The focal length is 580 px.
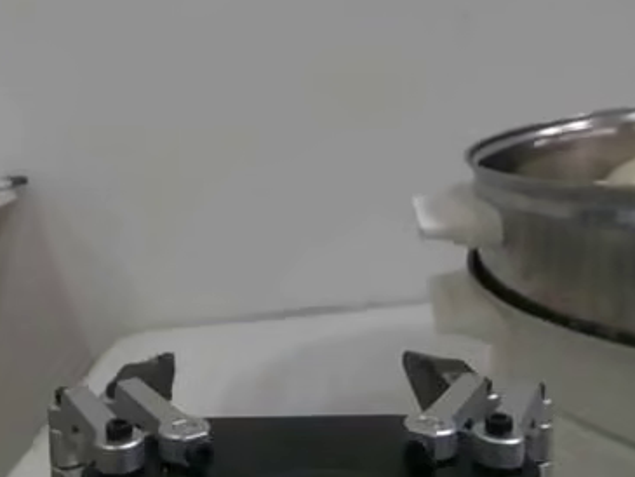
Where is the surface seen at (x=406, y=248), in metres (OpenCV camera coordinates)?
(0.103, 0.011, 0.703)

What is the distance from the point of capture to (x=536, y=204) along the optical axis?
292 mm

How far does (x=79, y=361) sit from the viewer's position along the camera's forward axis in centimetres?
75.6

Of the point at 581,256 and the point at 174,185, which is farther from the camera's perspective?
the point at 174,185

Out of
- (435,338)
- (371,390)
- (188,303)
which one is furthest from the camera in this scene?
(188,303)

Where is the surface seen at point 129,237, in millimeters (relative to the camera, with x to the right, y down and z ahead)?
(-238, -1, 704)

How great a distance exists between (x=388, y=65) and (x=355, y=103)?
0.054 metres

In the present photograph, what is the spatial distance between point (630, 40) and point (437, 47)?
197 mm

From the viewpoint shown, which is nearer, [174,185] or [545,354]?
[545,354]

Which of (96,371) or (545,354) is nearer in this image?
(545,354)

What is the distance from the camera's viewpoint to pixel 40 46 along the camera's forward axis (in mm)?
638

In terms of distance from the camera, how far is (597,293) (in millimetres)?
275

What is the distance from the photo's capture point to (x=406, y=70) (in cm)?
64.4

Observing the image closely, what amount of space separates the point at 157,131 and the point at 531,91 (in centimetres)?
42.3

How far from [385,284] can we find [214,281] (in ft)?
0.696

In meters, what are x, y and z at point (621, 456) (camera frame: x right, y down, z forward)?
(0.144, 0.104, 0.289)

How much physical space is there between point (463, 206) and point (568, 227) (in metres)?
0.068

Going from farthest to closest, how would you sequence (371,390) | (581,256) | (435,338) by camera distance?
(435,338) > (371,390) > (581,256)

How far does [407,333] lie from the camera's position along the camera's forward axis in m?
0.639

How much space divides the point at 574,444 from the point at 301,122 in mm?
452

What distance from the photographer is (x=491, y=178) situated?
323mm

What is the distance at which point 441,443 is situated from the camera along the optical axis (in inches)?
6.24

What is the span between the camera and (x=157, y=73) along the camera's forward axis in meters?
0.647
